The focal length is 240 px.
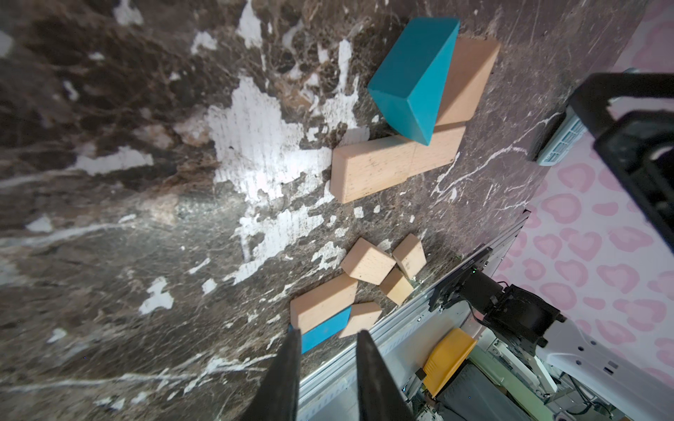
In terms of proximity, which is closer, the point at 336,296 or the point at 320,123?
the point at 320,123

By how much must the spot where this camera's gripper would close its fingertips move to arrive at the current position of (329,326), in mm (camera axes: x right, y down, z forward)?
(0, 48, 119)

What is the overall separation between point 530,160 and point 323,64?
0.435 m

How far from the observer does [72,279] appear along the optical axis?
0.094 metres

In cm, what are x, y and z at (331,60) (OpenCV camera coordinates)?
(0.1, -6.7, 11.2)

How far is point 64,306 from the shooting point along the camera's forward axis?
97 millimetres

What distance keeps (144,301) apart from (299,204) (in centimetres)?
9.0

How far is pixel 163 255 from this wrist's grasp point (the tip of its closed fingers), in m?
0.085

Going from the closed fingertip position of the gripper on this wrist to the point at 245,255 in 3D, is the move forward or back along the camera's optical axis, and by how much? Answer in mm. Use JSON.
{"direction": "forward", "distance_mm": 44}

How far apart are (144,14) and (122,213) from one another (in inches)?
2.61

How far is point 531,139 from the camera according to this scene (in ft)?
1.100

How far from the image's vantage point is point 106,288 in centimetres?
10.3

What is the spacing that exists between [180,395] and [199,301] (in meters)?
0.085

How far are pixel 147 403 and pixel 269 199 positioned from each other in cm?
14.9

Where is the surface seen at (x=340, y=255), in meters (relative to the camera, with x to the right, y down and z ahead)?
(0.009, 0.035, 0.196)

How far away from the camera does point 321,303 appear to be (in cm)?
18.8

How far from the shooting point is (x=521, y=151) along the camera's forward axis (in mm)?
335

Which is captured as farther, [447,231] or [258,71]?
[447,231]

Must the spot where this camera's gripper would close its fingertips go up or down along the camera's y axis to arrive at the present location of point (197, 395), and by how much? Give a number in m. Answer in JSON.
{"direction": "down", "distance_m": 0.079}

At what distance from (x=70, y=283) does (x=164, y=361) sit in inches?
3.00

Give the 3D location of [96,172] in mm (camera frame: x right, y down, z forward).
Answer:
(-82, -12, 82)

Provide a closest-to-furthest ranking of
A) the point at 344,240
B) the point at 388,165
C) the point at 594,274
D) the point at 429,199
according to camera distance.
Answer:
the point at 388,165
the point at 344,240
the point at 429,199
the point at 594,274

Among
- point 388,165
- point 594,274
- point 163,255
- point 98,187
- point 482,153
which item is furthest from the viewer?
point 594,274

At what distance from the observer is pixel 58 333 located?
0.329 ft

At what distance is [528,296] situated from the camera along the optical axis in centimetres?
40.1

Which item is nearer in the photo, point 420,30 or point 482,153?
point 420,30

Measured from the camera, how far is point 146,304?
0.387 ft
